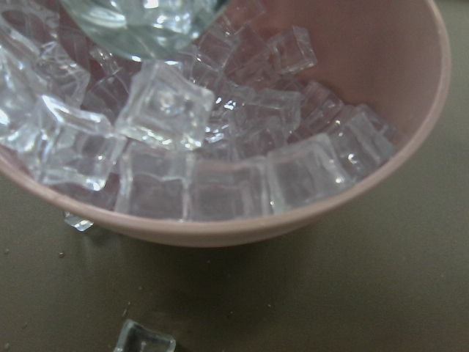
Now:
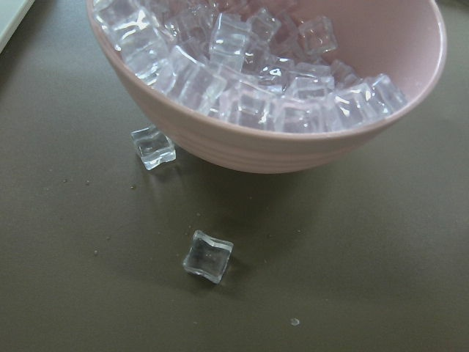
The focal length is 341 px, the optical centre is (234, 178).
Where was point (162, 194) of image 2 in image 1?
[96, 263]
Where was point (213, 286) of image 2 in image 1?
out of view
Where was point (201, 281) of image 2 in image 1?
out of view
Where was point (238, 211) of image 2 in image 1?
[191, 282]
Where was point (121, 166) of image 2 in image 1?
[49, 227]
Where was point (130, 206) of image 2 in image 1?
[55, 281]
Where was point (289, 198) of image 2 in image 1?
[257, 260]
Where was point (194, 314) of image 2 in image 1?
out of view
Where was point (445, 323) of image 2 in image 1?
out of view
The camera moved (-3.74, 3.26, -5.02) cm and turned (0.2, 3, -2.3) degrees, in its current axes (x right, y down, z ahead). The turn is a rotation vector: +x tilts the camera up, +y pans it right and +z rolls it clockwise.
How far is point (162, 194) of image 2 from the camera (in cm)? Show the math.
Match in image 1: (96, 263)
Lens distortion: small
Corrected for the turn = (96, 263) rotated by (-0.2, -3, 2.3) degrees = (71, 260)
Disparity in x = 71 - 162 = -91 px
Pixels from centre = 71 - 234 = -163 px
Depth = (focal length * move right - pixels from centre * move ahead) / disparity = (341 * (-3.74) - (-163) * (-5.02)) / (-91) = (-1275.34 - 818.26) / (-91) = -2093.6 / (-91) = 23.0 cm
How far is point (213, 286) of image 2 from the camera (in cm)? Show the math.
Match in image 1: out of view, so can't triangulate
Depth by eye ~ 20.7 cm
